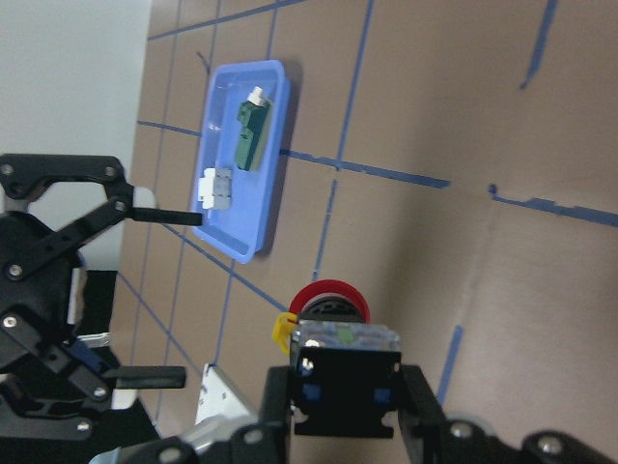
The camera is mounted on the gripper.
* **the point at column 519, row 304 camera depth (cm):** 41.5
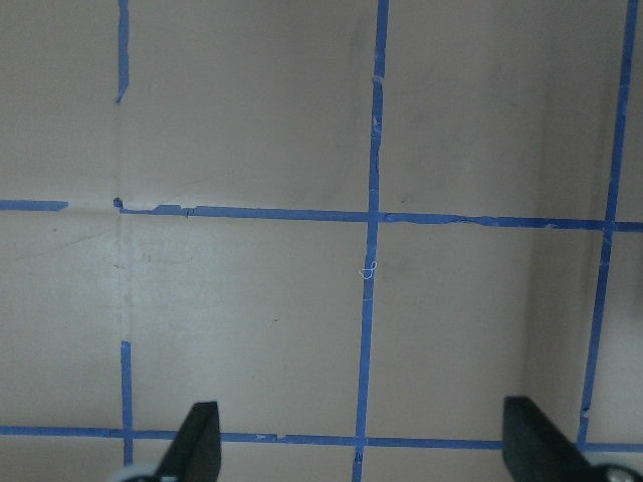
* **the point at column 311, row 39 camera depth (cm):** 44.3
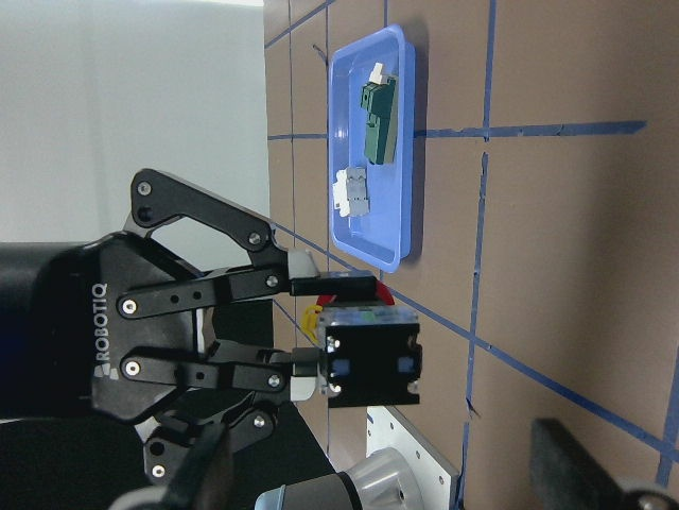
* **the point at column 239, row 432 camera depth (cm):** 21.4
